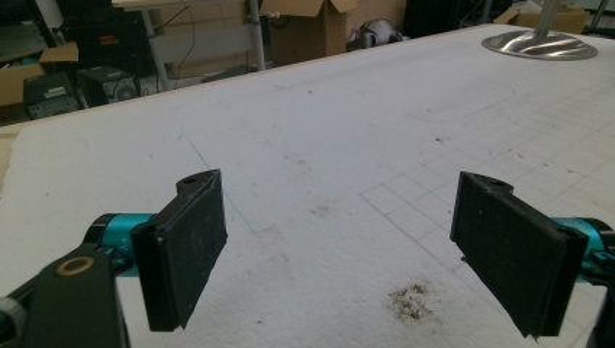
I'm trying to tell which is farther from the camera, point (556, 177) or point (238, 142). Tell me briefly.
Point (238, 142), by depth.

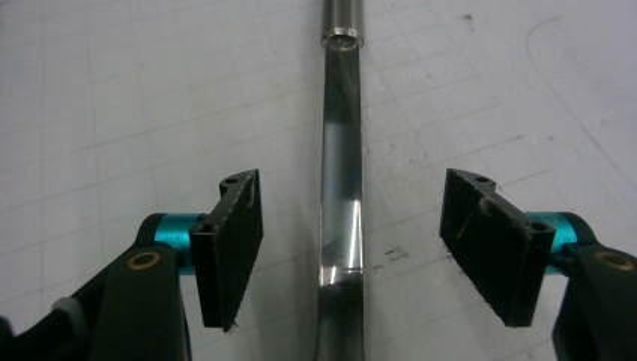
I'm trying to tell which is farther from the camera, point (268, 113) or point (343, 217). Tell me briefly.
Point (268, 113), by depth.

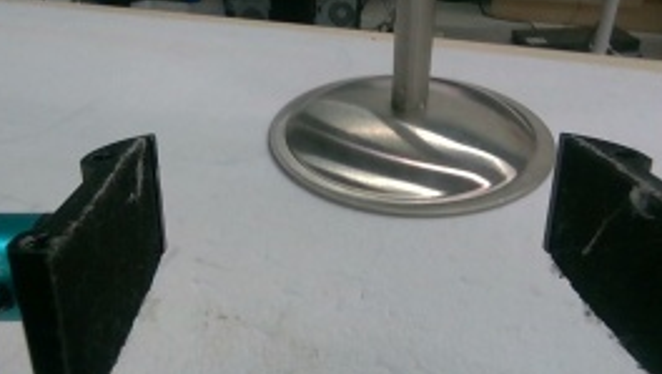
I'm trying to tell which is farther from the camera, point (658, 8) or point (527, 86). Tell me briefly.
Point (658, 8), by depth.

